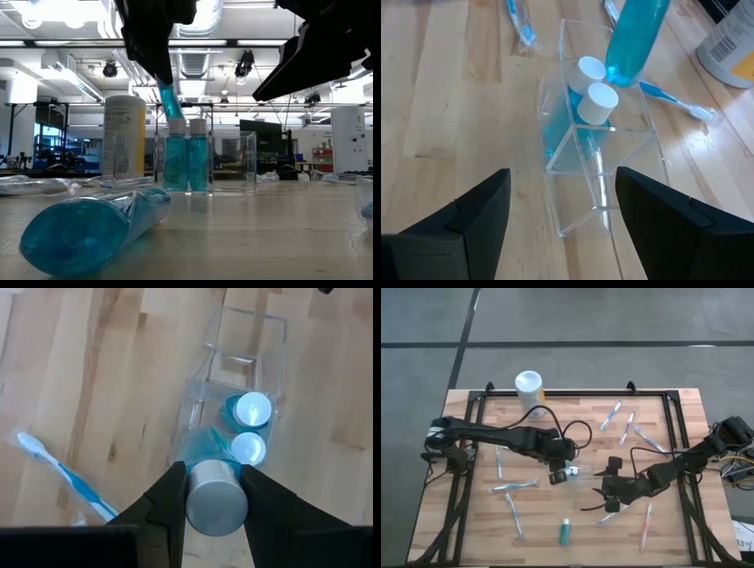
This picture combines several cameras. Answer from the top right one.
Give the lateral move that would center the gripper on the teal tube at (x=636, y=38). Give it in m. 0.051 m to the right to line up with the teal tube at (x=636, y=38).
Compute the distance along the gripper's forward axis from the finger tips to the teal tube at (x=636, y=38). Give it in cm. That'd be 8.6 cm.
